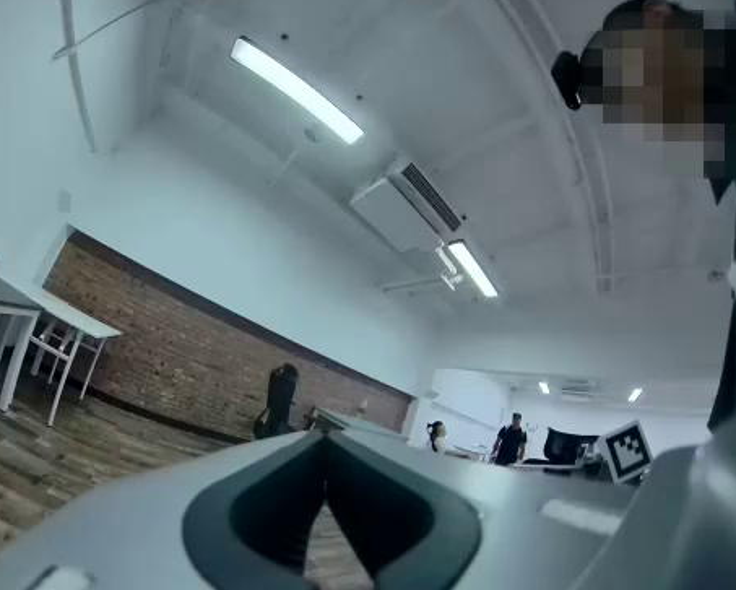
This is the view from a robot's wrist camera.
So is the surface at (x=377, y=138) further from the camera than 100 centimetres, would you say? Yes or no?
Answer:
Yes
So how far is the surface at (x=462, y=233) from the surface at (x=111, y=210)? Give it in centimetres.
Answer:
The distance is about 340.7 centimetres.
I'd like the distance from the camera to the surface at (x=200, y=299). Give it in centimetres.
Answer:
The camera is 199.6 centimetres from the surface at (x=200, y=299).
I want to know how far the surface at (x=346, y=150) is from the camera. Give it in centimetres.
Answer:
It's about 217.4 centimetres away.
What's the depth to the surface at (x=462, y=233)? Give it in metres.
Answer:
That's 2.628 metres.
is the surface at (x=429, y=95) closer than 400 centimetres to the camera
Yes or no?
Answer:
Yes
